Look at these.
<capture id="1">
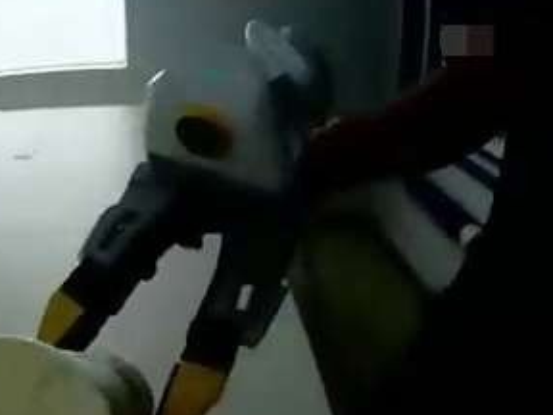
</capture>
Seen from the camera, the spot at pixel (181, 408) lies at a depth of 0.5 feet.
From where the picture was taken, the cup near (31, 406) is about 0.3 feet away.
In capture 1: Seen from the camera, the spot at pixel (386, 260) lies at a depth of 7.1 feet.
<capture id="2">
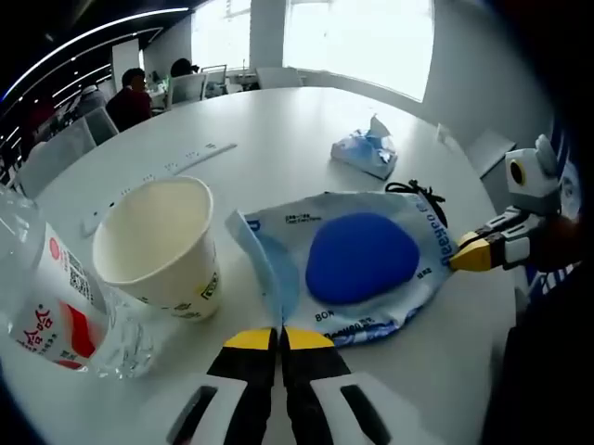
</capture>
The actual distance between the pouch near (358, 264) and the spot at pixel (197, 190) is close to 0.4 feet.
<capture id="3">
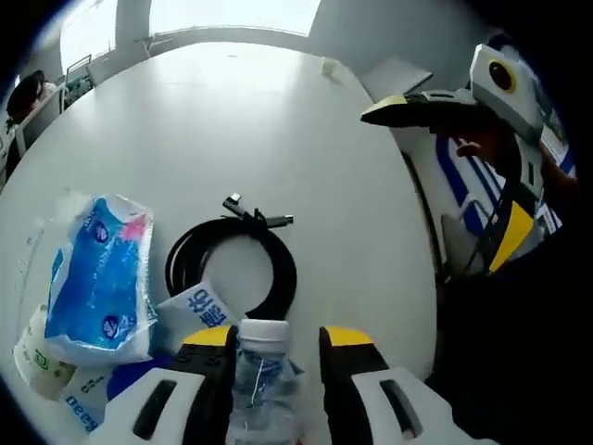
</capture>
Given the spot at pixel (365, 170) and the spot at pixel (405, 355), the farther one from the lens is the spot at pixel (365, 170).
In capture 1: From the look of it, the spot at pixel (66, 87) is 6.4 feet from the camera.
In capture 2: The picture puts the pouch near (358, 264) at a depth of 0.5 feet.
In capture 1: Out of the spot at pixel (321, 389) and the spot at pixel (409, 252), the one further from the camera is the spot at pixel (409, 252).
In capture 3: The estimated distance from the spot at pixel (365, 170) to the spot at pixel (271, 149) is 0.5 feet.
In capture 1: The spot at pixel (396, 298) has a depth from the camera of 6.4 feet.
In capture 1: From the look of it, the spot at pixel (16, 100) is 6.3 feet from the camera.
